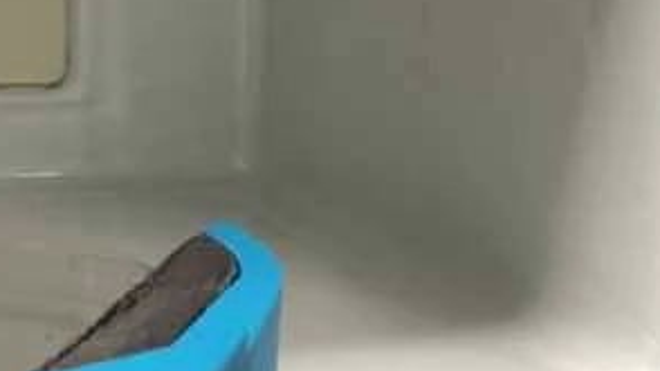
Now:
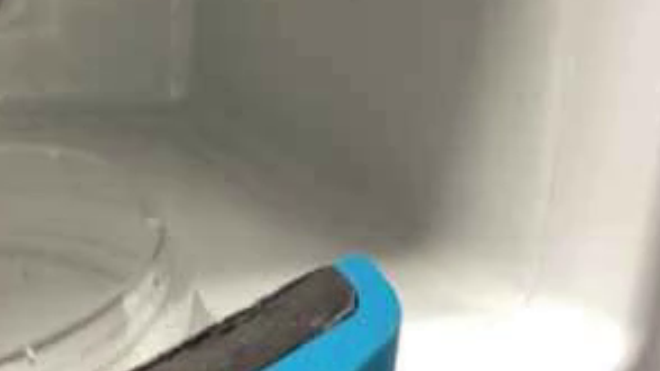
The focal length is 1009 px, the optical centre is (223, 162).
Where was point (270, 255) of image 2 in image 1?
[358, 327]
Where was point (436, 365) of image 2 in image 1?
out of view
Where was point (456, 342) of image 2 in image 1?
out of view
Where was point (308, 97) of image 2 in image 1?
[387, 162]
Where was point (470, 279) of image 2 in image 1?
[583, 352]
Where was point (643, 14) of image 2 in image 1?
out of view
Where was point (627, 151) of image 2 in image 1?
out of view
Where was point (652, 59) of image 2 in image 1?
out of view
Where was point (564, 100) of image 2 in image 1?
out of view
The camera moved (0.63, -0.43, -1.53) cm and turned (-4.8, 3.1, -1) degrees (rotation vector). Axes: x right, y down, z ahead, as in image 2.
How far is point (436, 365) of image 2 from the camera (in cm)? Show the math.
Match in image 1: out of view, so can't triangulate
Depth: about 20.5 cm
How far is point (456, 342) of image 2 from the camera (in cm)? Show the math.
Match in image 1: out of view, so can't triangulate
Depth: about 21.5 cm
